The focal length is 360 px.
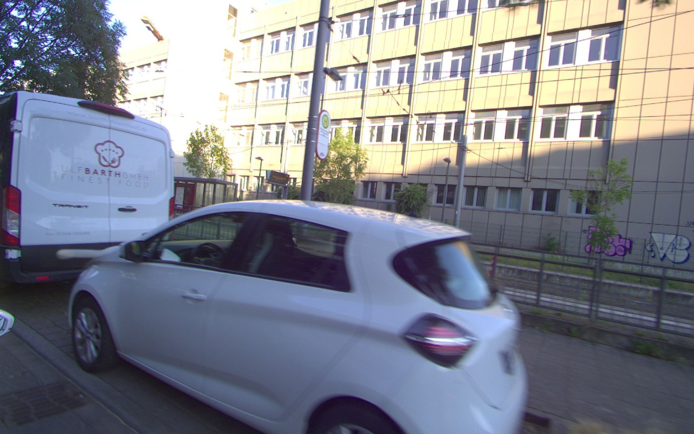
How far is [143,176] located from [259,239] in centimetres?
352

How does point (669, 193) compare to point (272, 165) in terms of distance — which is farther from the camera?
point (272, 165)

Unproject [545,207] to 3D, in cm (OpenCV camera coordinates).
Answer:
(1288, -121, 2331)

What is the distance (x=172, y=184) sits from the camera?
17.7 ft

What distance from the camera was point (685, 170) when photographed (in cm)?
1962

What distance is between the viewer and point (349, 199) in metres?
29.1

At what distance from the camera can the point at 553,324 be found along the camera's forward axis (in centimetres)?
538

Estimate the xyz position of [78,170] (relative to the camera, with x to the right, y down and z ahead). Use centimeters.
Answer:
(-328, -65, 434)

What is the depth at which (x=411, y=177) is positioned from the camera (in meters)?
28.1

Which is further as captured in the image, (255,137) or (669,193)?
(255,137)

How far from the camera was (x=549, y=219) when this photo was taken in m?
22.9

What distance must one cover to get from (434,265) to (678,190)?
82.8ft

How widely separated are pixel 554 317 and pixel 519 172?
68.2ft

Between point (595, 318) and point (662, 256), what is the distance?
66.6 feet

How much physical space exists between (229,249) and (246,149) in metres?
38.5

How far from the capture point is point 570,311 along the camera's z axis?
5.40 m

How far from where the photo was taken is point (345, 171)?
71.4 feet

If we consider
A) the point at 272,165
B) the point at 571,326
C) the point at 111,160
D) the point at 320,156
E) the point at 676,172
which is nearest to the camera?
the point at 111,160

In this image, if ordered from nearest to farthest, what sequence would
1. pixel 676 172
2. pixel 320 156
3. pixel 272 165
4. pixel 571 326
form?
pixel 571 326 → pixel 320 156 → pixel 676 172 → pixel 272 165

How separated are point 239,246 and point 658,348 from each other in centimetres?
559

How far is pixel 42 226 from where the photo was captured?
4050mm

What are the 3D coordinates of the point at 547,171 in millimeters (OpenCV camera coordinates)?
(12850, -3443, 23075)

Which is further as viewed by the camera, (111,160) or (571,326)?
(571,326)
